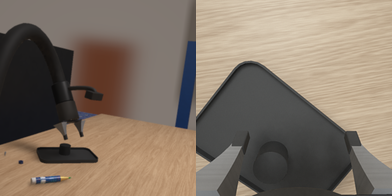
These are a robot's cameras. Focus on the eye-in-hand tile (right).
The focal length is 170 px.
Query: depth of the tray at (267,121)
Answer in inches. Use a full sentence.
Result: Seen from the camera, the tray at (267,121) lies at a depth of 8.1 in.
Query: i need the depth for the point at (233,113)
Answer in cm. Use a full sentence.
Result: Measured from the camera, the point at (233,113) is 20.4 cm away.
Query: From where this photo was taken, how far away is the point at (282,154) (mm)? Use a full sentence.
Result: The point at (282,154) has a depth from the camera of 184 mm.
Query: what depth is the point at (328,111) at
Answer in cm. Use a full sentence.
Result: The point at (328,111) is at a depth of 21.0 cm.
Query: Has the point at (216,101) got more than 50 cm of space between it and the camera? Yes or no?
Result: No.
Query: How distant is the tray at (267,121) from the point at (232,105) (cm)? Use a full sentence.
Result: The distance from the point at (232,105) to the tray at (267,121) is 4.7 cm.
